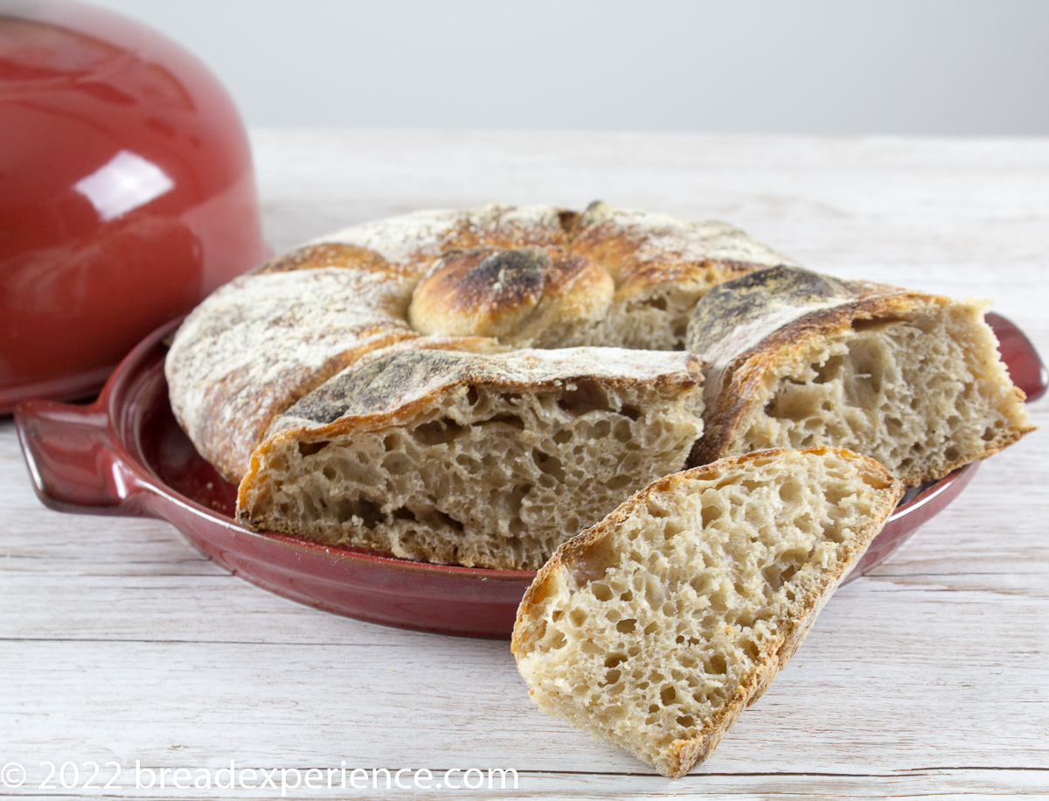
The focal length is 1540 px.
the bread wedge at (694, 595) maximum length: 11.7 centimetres
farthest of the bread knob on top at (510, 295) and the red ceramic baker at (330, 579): the bread knob on top
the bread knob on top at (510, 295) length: 7.1 centimetres
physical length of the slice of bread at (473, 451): 14.4 centimetres
